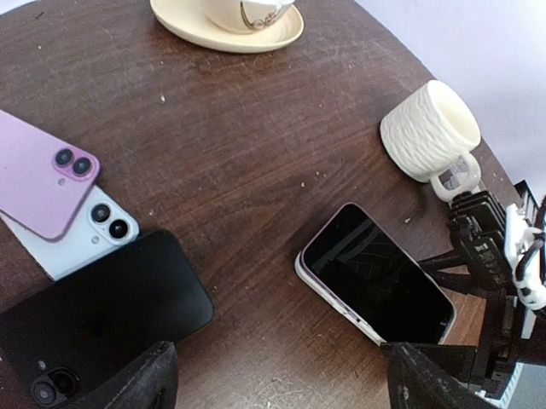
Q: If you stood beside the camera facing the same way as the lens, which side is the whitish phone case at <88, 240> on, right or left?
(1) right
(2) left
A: 2
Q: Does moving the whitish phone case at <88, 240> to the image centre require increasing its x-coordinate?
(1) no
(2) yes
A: 2
